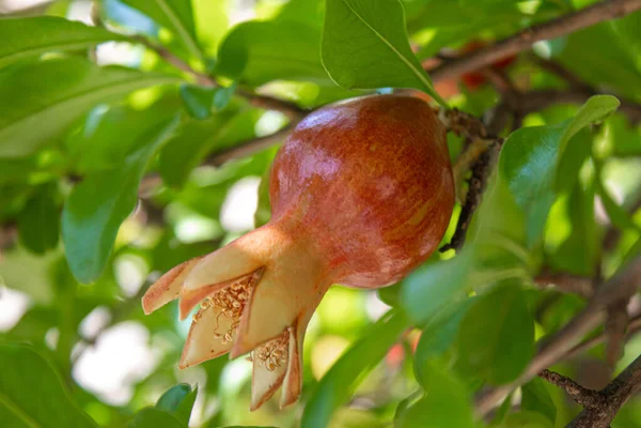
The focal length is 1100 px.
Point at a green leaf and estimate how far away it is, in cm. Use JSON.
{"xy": [105, 207], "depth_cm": 29.6}
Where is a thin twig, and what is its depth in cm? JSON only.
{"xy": [479, 177], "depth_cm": 27.3}
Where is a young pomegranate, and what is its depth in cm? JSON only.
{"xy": [319, 234], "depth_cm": 24.5}
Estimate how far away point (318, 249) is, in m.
0.246
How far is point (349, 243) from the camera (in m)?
0.244
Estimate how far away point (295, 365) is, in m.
0.241
